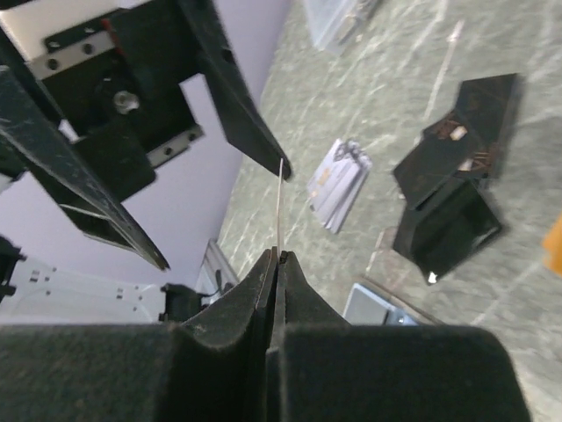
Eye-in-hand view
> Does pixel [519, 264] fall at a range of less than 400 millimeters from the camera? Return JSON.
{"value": true}
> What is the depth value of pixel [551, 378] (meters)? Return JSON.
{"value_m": 0.230}
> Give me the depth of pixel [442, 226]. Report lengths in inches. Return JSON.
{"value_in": 12.6}
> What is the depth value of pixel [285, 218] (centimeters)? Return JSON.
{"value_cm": 59.9}
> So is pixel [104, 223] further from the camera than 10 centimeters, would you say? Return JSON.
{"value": true}
